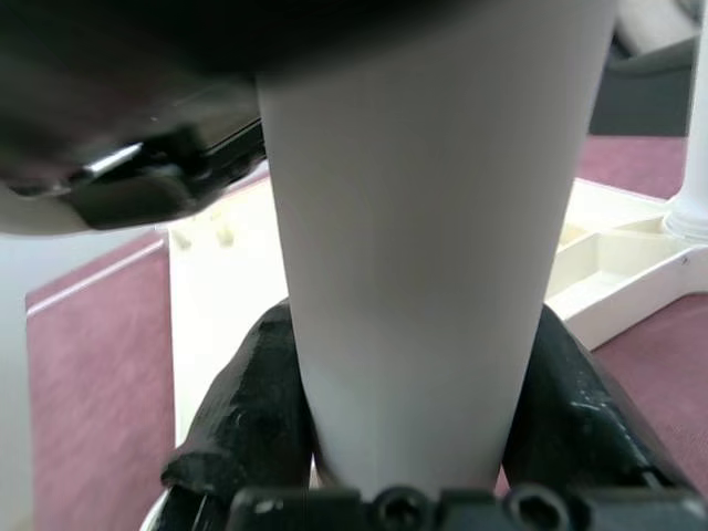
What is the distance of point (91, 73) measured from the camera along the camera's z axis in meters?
0.091

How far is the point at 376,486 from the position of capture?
66 millimetres

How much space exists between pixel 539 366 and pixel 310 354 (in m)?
0.033

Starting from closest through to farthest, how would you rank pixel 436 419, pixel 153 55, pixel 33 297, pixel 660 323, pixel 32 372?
pixel 436 419 < pixel 153 55 < pixel 660 323 < pixel 32 372 < pixel 33 297

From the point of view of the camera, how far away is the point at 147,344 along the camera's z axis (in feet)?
1.143

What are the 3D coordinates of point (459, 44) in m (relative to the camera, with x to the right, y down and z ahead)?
(0.013, -0.027, 0.056)

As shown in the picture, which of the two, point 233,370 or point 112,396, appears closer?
point 233,370

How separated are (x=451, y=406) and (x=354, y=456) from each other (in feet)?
0.055

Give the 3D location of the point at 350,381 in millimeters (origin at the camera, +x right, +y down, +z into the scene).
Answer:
(0, 16, 60)

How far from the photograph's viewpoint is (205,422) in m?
0.061

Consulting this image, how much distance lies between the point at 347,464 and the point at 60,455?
0.279m

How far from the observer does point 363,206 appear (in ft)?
0.214

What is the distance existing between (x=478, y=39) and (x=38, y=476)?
0.316 m

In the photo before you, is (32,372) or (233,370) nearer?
(233,370)

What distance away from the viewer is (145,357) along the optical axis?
332mm

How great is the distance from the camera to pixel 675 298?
0.781 ft

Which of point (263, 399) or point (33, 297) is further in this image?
point (33, 297)

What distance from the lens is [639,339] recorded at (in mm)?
226

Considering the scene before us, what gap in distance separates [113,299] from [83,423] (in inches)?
7.19

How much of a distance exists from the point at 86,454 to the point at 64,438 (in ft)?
0.100

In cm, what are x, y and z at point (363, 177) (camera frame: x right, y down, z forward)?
(0.2, -1.2, 6.4)

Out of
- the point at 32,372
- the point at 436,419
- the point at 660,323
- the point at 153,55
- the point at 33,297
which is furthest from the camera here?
the point at 33,297

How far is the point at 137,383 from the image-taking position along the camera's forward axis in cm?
30.7
